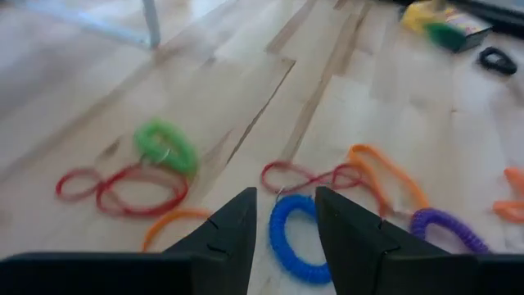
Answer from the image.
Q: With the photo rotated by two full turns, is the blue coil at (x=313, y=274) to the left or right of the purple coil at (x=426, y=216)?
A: left
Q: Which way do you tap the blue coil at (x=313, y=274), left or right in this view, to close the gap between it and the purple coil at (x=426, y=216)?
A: right
